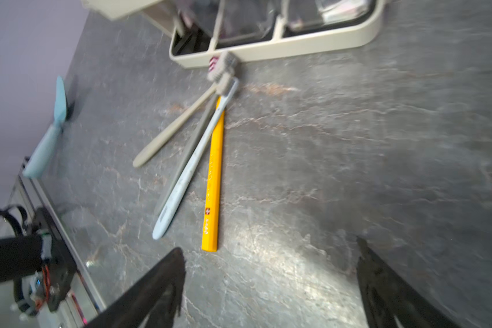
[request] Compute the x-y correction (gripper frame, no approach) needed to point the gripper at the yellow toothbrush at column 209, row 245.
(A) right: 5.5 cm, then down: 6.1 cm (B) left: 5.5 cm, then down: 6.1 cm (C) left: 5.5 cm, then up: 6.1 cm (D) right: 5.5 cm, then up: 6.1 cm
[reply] B
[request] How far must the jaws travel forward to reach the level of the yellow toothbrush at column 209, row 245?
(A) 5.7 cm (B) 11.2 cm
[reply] A
